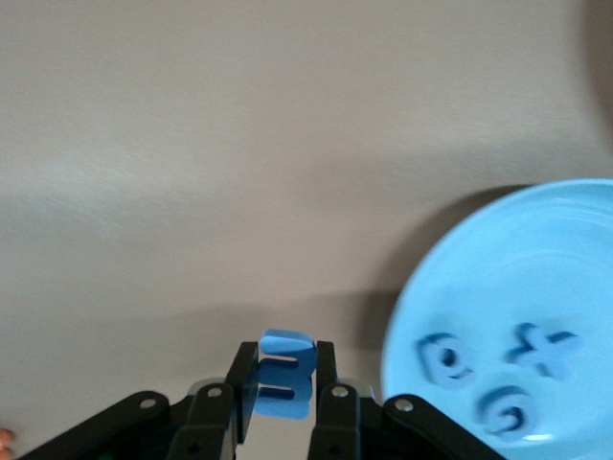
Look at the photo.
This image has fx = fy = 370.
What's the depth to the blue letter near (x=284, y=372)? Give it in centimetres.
14.6

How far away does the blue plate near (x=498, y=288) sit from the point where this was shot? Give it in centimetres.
21.0

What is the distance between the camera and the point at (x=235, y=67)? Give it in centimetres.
19.9

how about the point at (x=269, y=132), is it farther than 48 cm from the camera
Nope.

